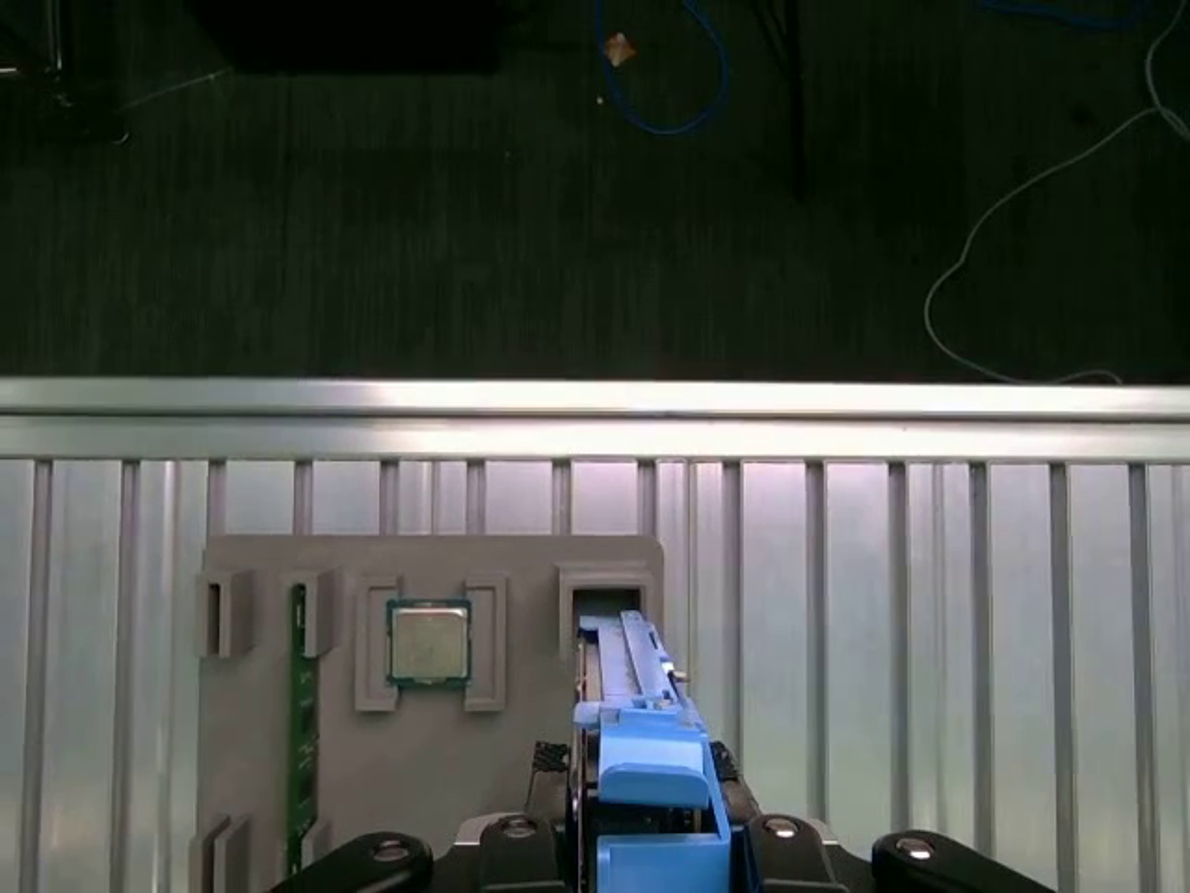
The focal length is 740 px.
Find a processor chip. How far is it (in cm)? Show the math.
Position in the image: (428, 631)
Opposite edges: (428, 601), (428, 685)
Span in pixels = 685 - 601 = 84 px
Real span ~ 3.6 cm
Distance from the camera = focal length * real span / span in pixels = 740 * 3.6 / 84 = 31.7 cm
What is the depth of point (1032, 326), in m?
1.19
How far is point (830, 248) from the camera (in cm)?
118.0
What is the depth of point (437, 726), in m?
0.32
